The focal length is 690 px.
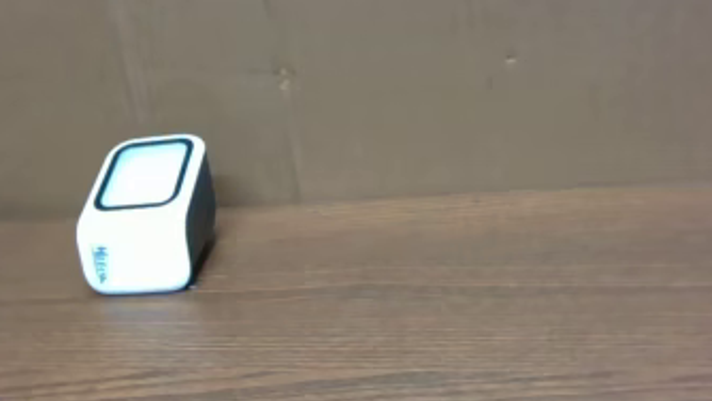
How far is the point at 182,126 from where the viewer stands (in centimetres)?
64.4

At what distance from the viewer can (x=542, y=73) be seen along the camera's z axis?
575 millimetres

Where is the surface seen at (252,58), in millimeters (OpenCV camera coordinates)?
(-92, -124, 607)

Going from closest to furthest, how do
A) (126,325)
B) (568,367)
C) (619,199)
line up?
(568,367) → (126,325) → (619,199)

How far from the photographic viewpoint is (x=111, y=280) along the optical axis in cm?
51.6

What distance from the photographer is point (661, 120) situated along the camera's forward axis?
0.575 meters

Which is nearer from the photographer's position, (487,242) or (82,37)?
(487,242)

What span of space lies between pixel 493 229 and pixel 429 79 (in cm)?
13.6

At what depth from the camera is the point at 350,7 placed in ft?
1.893

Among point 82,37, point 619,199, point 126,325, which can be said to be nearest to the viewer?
point 126,325

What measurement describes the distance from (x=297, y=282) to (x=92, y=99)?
294mm

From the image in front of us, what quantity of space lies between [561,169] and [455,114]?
0.102m

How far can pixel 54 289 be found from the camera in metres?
0.547

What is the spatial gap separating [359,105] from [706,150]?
28.3 cm

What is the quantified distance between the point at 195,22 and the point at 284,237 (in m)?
0.204

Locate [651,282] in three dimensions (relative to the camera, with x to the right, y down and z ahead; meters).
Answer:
(0.191, 0.054, 0.464)

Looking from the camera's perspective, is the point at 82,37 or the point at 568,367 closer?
the point at 568,367

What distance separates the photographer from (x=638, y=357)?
1.301 ft

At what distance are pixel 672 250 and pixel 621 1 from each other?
192 millimetres

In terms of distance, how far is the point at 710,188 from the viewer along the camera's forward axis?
57.9cm

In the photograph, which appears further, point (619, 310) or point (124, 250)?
point (124, 250)

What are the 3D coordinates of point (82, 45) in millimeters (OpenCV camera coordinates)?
(-254, -143, 628)

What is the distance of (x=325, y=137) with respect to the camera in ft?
2.052
